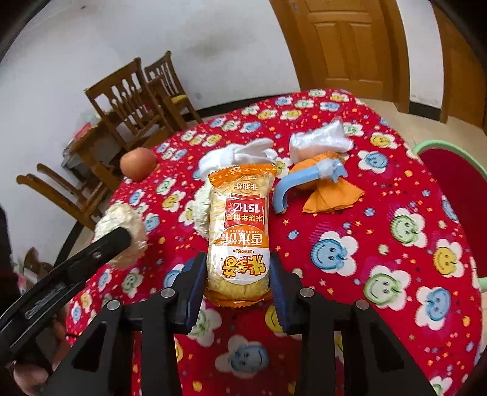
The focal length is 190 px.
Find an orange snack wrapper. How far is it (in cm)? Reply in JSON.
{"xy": [237, 261], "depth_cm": 10.5}
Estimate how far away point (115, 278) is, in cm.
20.2
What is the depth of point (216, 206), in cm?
12.1
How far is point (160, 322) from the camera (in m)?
0.058
